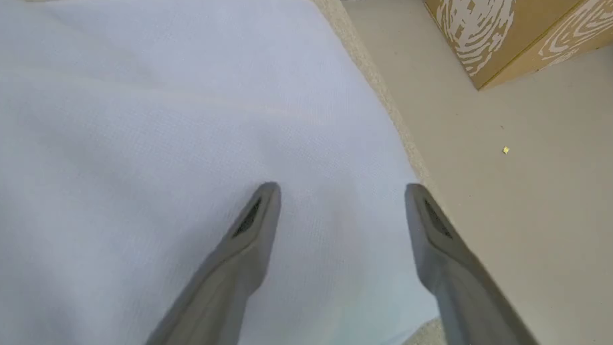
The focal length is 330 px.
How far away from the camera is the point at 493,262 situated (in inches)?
19.33

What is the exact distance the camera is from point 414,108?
23.06 inches

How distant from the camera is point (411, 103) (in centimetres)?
58.8

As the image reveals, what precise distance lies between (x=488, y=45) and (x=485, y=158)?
0.209 m

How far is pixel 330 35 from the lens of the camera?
18.9 cm

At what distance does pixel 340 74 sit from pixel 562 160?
2.077ft

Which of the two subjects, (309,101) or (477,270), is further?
(309,101)

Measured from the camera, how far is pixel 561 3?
17.23 inches

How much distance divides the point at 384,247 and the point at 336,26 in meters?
0.141

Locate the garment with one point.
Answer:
(117,152)

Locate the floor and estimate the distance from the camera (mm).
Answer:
[586, 212], 549 mm

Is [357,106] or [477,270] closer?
[477,270]

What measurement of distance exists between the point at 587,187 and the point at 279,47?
687 mm

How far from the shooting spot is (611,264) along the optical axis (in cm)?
51.5

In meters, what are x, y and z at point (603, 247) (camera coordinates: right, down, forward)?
(0.537, 0.137, 0.526)

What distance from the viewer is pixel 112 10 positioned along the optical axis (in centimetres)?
15.7

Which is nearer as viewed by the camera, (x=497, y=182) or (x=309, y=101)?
(x=309, y=101)

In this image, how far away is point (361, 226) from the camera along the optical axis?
0.141 meters

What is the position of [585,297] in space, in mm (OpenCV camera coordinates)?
(463, 209, 487)
